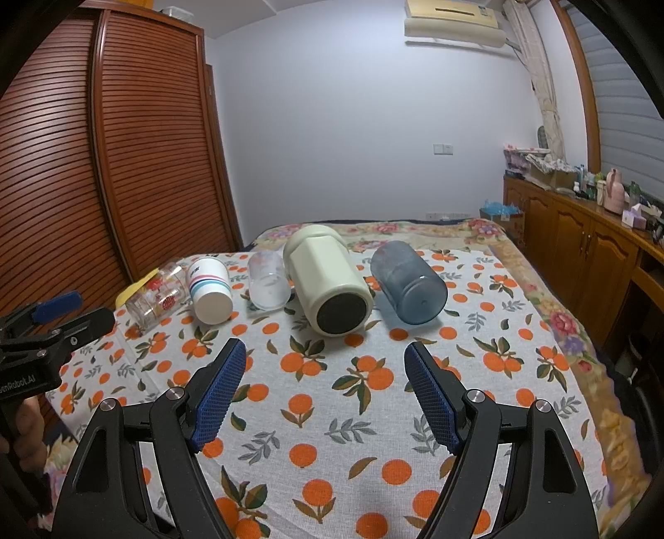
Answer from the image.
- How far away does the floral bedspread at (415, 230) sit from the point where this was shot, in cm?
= 129.7
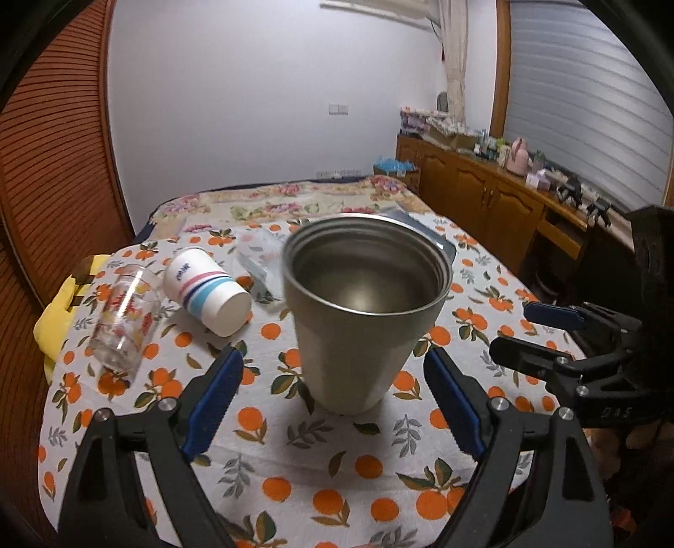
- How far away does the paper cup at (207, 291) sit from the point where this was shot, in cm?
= 21.7
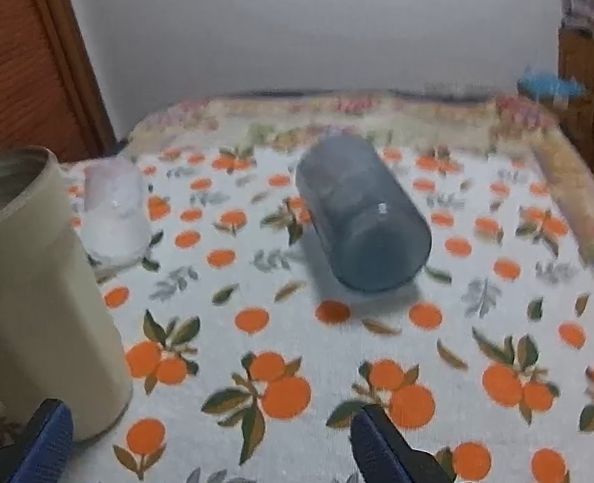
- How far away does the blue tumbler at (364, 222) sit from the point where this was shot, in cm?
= 22.9
